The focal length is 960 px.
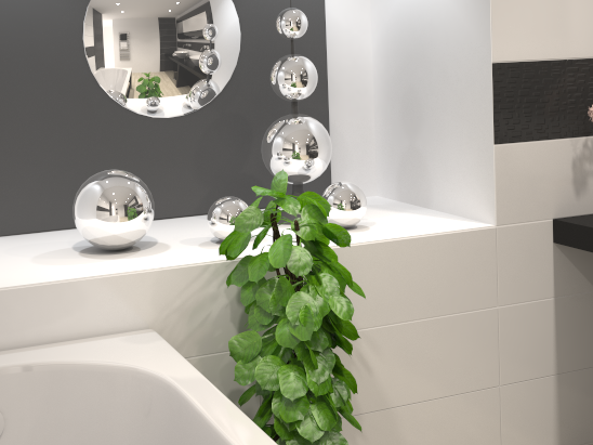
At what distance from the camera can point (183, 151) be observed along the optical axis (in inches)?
145

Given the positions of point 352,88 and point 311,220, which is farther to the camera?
point 352,88

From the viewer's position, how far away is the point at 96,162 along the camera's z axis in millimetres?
3549

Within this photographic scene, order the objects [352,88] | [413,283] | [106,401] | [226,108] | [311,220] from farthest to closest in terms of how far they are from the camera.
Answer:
1. [352,88]
2. [226,108]
3. [413,283]
4. [311,220]
5. [106,401]

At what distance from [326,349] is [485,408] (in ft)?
3.02

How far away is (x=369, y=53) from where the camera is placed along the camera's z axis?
156 inches

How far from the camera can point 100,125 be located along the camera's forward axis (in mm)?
3532

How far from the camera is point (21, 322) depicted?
107 inches

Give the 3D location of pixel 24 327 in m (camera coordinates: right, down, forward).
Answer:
(-0.76, 0.29, 2.71)

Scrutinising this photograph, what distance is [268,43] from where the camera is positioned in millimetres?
3754

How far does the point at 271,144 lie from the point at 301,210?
650 millimetres

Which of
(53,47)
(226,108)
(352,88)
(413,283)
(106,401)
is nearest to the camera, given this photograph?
(106,401)

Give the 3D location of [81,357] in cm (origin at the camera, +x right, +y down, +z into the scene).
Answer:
(-57, 36, 260)

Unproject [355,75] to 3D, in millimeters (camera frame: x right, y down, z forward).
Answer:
(246, -612, 3957)

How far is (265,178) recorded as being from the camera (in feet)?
12.6

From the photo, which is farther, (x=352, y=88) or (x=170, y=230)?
(x=352, y=88)

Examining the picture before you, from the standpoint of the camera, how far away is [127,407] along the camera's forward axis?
2.52 m

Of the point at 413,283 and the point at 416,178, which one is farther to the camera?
the point at 416,178

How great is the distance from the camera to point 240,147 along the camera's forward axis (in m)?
3.77

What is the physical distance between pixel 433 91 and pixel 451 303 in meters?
0.81

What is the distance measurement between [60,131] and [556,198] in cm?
180

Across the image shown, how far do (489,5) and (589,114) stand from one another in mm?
516

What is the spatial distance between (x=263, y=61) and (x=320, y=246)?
120 cm
